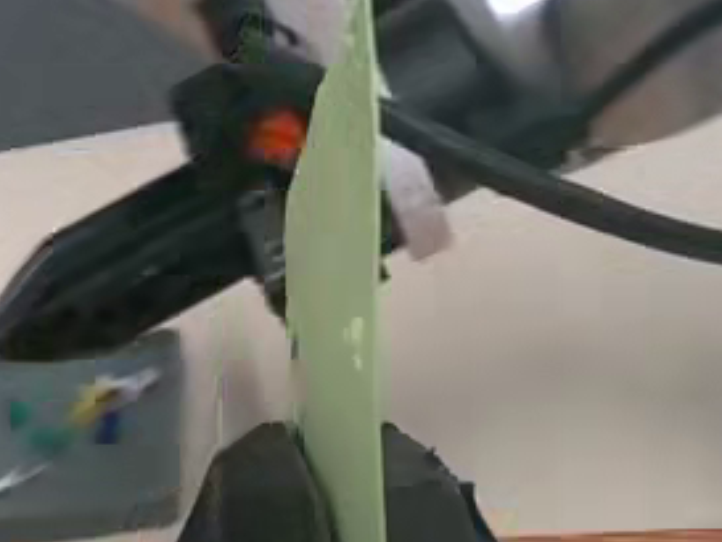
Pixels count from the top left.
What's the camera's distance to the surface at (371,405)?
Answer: Roughly 7.5 cm from the viewpoint.
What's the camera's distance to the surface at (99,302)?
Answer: Roughly 25.6 cm from the viewpoint.
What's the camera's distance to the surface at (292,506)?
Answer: Roughly 7.4 cm from the viewpoint.
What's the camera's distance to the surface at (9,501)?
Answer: Roughly 31.9 cm from the viewpoint.
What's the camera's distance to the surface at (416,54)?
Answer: Roughly 25.3 cm from the viewpoint.
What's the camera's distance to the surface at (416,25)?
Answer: Roughly 25.6 cm from the viewpoint.
